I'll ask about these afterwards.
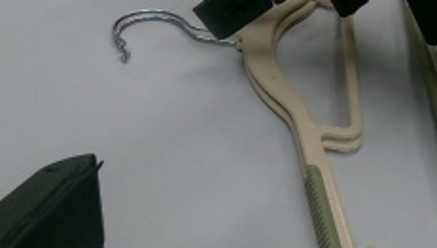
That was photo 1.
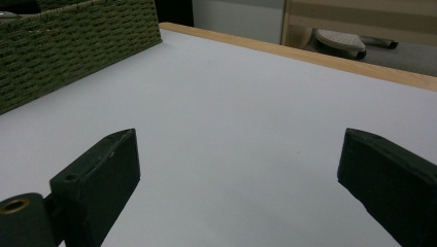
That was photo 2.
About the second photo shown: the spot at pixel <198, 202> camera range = 22 cm
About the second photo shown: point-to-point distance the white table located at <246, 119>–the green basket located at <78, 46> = 34 cm
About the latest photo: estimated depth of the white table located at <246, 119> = 31 cm
